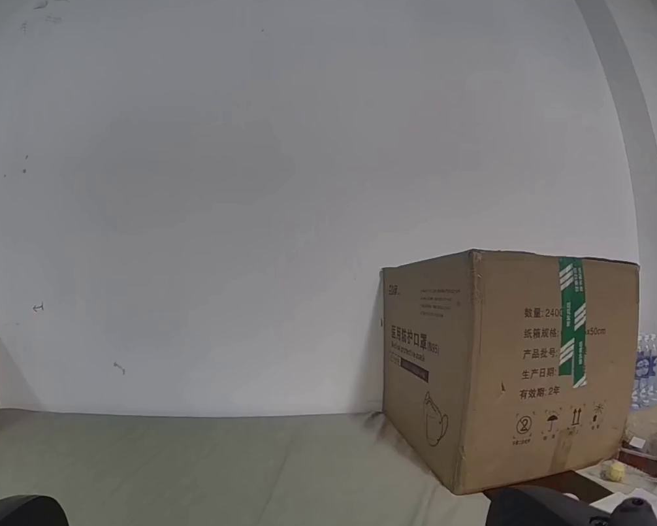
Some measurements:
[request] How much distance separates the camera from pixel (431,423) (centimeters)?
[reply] Roughly 82.3 cm from the viewpoint.
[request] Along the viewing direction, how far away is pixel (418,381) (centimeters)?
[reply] Approximately 92.8 cm.
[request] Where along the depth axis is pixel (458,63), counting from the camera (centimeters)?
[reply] Roughly 141.5 cm from the viewpoint.
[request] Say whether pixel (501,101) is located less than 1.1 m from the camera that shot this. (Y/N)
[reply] N
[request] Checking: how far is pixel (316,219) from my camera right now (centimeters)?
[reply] It's roughly 127.9 cm from the lens.
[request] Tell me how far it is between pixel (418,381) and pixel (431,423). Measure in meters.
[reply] Looks like 0.129 m.
